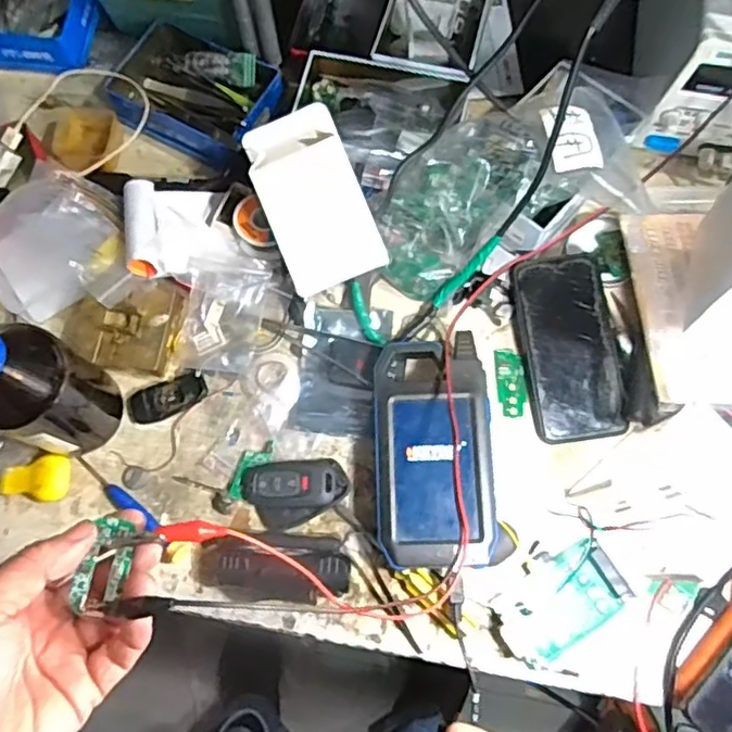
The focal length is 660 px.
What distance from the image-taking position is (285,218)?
1.840 ft

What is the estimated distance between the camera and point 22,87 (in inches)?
26.35

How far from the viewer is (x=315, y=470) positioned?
21.28 inches

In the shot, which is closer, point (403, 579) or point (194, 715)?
point (403, 579)

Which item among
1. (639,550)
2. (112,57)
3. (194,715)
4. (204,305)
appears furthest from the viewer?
(194,715)

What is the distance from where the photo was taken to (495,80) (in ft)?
2.13

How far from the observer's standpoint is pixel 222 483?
56.0 centimetres

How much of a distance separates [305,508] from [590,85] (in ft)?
1.47

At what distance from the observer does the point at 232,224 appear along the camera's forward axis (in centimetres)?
58.8

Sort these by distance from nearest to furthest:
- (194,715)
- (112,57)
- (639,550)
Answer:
(639,550) < (112,57) < (194,715)

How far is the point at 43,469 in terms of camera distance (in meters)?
0.55

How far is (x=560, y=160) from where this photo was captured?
0.50 metres

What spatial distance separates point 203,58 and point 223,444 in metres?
0.37

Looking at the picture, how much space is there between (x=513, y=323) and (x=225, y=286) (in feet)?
0.84

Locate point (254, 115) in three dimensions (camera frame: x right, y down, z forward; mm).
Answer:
(-103, -231, 608)

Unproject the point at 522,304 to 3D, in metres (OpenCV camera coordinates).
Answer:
(0.136, -0.053, 0.570)

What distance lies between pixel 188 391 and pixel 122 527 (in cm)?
25.9

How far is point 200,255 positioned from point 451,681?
93.8 centimetres

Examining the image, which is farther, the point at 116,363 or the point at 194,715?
the point at 194,715

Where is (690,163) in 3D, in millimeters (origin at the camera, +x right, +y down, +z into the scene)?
(309, -193, 626)

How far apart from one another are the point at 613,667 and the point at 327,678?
787mm

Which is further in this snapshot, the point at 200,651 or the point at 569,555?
the point at 200,651

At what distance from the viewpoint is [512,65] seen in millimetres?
665
